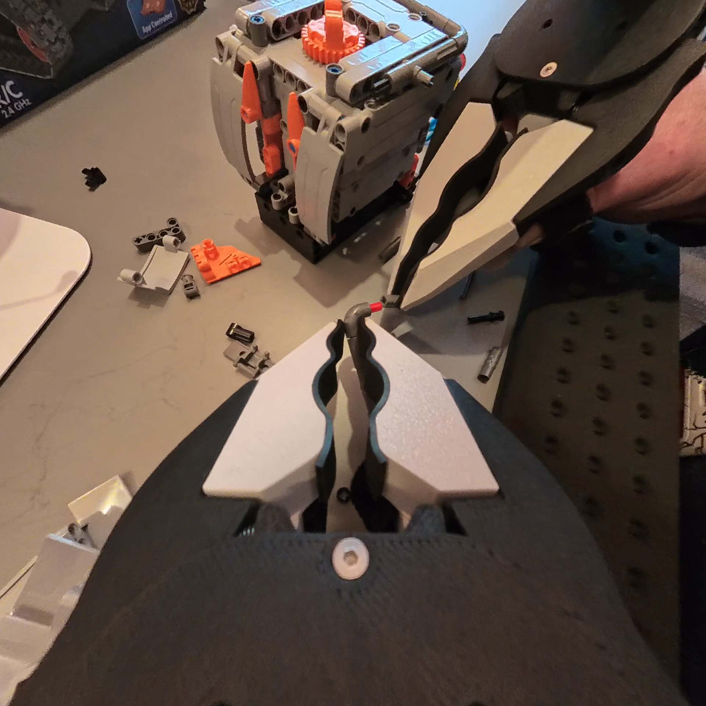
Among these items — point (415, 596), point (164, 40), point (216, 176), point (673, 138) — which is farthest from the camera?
point (164, 40)

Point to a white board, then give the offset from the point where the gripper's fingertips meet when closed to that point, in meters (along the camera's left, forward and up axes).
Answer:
(34, 275), offset (0.201, 0.035, 0.034)

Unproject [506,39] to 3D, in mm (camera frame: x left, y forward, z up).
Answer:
(-71, 136, 144)

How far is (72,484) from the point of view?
15.0 centimetres

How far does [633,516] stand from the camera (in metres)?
0.148

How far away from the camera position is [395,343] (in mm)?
113

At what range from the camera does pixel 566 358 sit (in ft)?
0.590

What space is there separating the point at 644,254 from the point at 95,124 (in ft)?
1.445

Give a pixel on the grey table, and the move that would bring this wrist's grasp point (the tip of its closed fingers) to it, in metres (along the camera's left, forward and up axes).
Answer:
(114, 382), offset (0.137, 0.019, -0.032)

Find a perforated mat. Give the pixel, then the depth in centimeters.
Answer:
[592, 382], 17.5 centimeters

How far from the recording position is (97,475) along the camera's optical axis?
0.501ft

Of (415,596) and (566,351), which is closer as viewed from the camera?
(415,596)

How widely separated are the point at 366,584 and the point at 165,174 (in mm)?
295

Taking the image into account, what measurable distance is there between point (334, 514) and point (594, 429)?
5.91 inches

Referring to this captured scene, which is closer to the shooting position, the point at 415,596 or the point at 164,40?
the point at 415,596

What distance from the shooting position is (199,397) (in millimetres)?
172

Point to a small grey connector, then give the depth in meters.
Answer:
(390, 302), 0.165 meters

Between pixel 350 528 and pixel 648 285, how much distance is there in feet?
0.830

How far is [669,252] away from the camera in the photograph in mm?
218

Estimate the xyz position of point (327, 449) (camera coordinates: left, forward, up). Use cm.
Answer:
(0.6, 7.3, -2.4)

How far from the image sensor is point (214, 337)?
186mm
